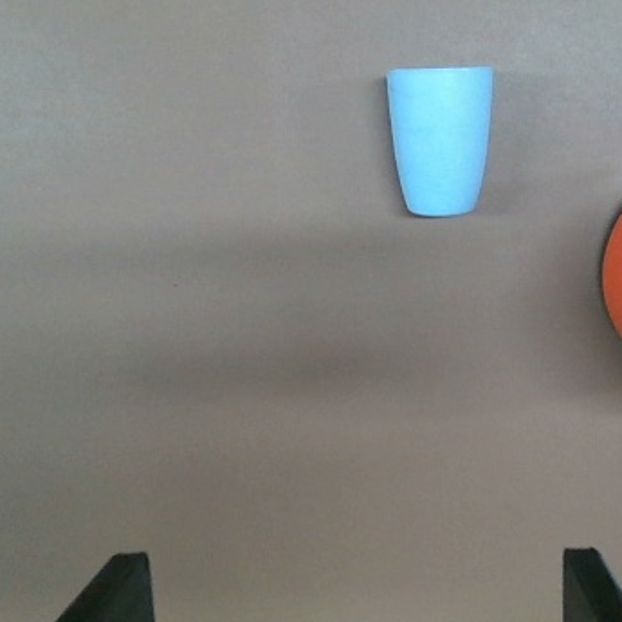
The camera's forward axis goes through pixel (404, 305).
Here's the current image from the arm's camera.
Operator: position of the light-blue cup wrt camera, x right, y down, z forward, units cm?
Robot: (2.4, -13.9, 48.6)
